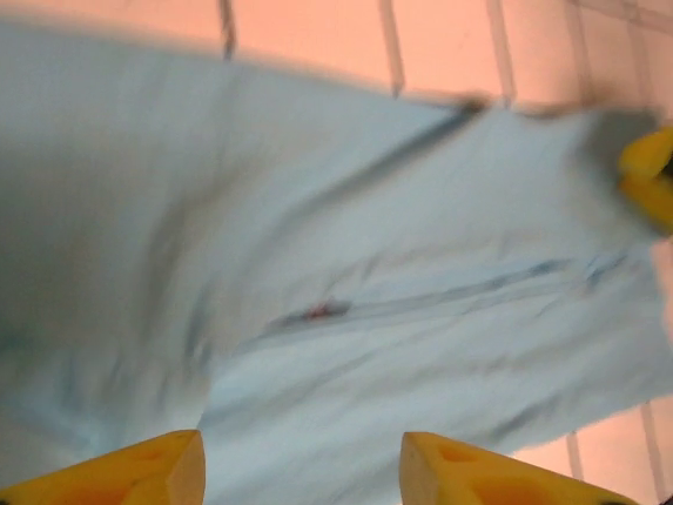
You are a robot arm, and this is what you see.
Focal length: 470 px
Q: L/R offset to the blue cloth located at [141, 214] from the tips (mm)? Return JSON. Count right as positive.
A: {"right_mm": -61}
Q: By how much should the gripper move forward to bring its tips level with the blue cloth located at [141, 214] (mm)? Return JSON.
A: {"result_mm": 104}
